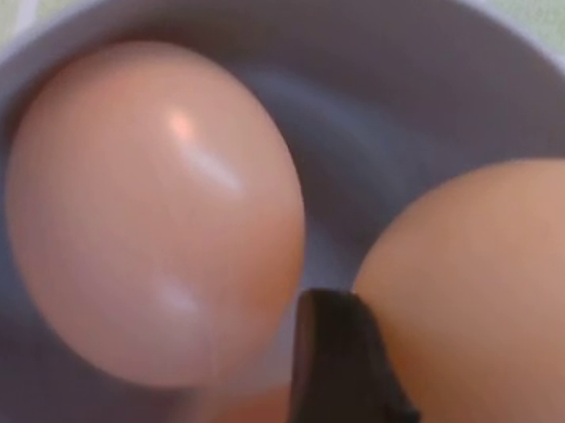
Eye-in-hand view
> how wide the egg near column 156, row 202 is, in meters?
0.044m
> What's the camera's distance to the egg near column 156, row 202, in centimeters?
13.3cm
